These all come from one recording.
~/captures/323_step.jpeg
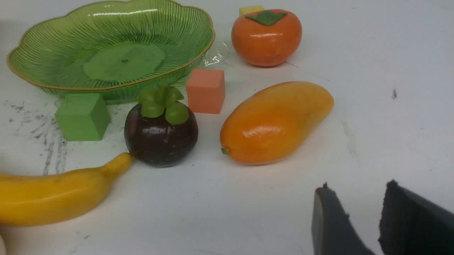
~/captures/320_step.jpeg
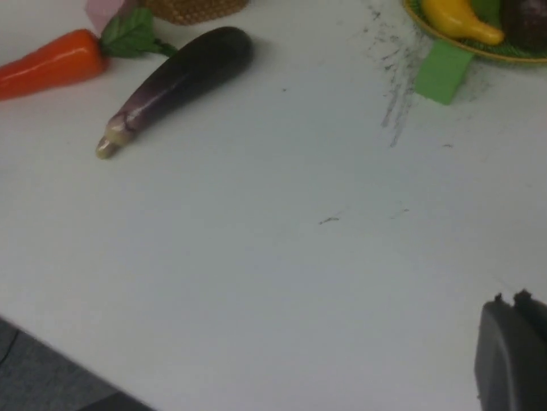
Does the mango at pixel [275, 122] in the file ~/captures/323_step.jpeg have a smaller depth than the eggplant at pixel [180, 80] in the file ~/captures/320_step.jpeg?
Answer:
yes
